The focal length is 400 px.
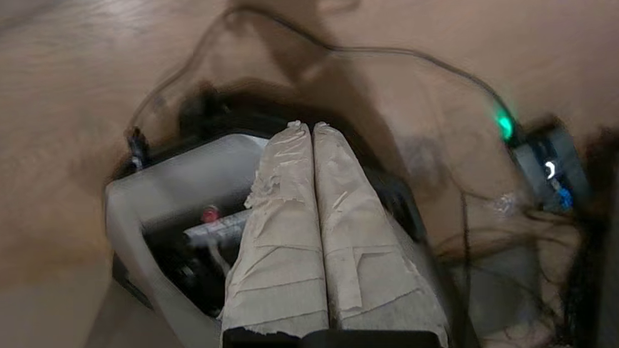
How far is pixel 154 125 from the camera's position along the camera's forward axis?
806 millimetres

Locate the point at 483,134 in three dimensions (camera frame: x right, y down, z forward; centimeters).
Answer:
(34.8, -8.1, 83.6)

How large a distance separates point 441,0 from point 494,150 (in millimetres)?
350

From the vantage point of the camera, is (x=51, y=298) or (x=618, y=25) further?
(x=51, y=298)

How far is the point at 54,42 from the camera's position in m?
0.689

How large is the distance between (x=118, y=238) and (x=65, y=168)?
1.073 ft

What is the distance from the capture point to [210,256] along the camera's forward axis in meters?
0.722

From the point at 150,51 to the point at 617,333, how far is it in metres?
1.179

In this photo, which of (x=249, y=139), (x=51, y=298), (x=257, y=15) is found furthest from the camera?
(x=51, y=298)

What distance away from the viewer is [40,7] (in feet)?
2.132

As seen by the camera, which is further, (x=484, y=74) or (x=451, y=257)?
(x=451, y=257)

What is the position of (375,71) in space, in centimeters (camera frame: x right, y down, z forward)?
(11.9, -18.7, 74.0)

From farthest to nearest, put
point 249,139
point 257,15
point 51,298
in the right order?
point 51,298, point 257,15, point 249,139

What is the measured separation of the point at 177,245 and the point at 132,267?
10.8 centimetres

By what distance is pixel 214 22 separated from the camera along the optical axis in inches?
26.67

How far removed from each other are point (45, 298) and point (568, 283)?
137.9cm

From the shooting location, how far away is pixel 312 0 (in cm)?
65.7

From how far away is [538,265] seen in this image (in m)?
1.048

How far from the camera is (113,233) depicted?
2.163 ft

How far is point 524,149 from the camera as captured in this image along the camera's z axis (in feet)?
2.680

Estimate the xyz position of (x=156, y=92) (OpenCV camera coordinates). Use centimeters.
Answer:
(-30.0, -16.0, 75.7)

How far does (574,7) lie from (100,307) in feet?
3.820

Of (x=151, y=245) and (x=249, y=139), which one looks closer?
(x=249, y=139)
